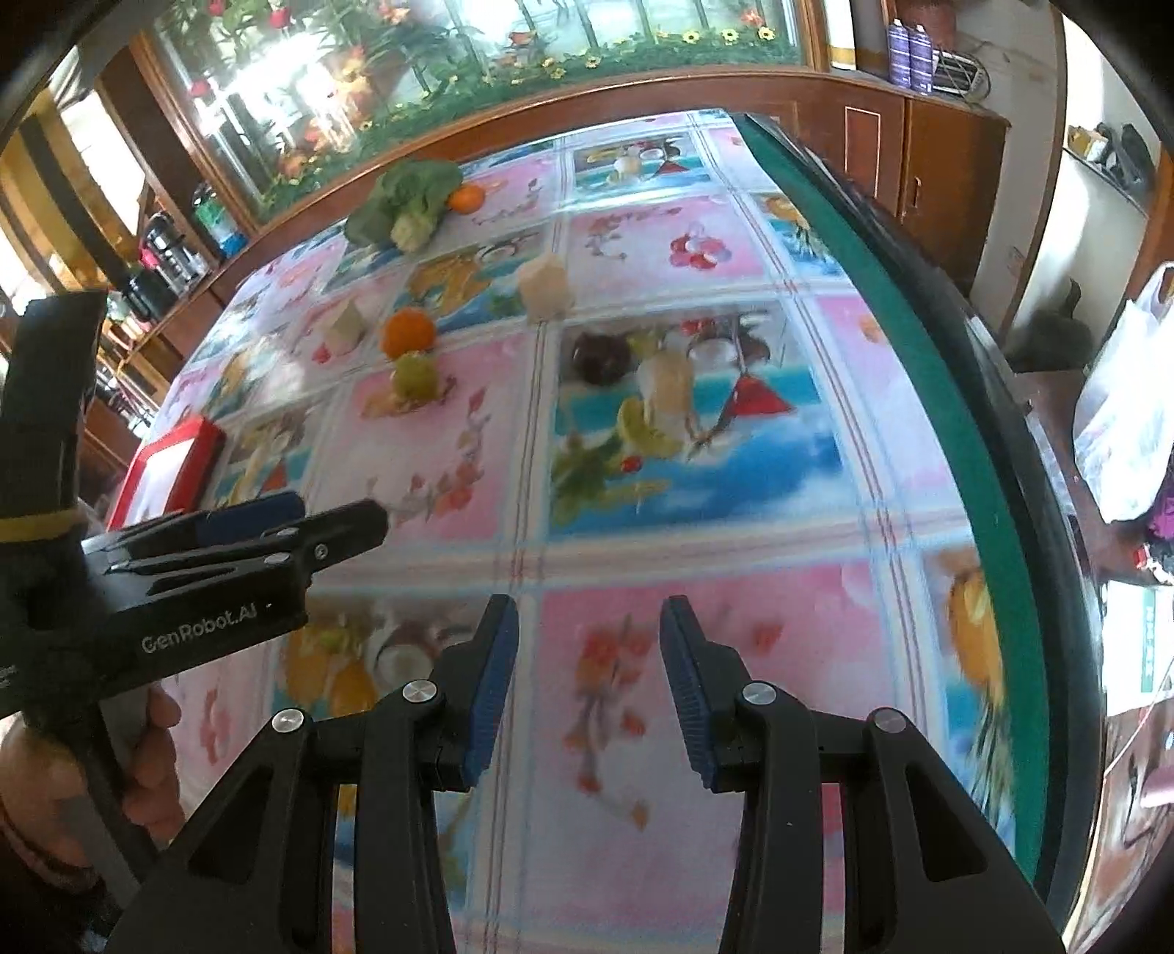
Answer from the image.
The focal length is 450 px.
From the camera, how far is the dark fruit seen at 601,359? 201 millimeters
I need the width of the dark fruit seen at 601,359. 28 millimeters
